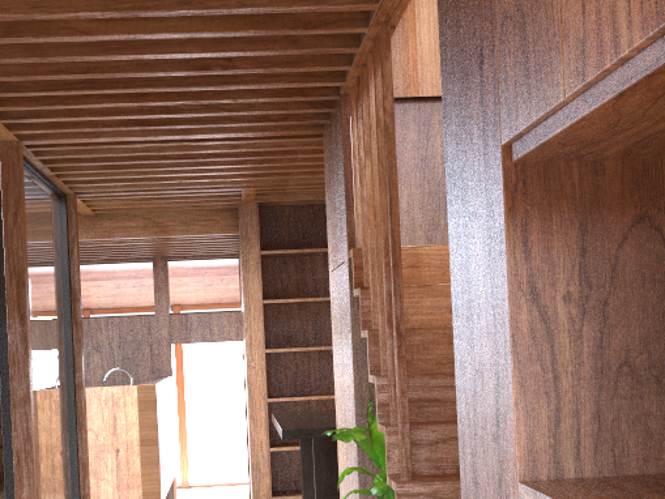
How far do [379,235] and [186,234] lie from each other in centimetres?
506

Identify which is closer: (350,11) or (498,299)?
(498,299)

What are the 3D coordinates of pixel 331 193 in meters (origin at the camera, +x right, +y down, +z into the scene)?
(-0.01, -0.28, 5.83)

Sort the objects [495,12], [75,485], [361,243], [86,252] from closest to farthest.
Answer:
[495,12]
[361,243]
[75,485]
[86,252]

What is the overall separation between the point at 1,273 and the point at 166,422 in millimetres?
4190

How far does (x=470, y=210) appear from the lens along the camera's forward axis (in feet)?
8.30

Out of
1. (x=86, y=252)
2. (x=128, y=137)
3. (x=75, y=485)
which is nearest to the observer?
(x=128, y=137)

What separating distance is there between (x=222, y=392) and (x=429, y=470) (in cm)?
955

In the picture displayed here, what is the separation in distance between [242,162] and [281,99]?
1857 mm

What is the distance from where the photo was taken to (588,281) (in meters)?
2.23

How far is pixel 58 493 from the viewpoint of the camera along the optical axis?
7046 mm

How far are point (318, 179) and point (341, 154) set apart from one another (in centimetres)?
273

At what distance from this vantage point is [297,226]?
368 inches

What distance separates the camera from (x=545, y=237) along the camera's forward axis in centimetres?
223

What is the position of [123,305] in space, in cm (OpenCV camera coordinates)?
(-205, 55, 1132)

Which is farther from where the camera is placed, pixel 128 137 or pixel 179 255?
pixel 179 255

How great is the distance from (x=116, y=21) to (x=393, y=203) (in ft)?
3.77

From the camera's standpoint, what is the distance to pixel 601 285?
224 centimetres

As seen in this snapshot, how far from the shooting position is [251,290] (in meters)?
8.87

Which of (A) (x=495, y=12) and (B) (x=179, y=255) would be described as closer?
(A) (x=495, y=12)

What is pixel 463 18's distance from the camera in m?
2.55

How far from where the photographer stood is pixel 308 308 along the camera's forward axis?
929cm

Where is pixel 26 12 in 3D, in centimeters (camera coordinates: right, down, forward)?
(-98, -76, 377)
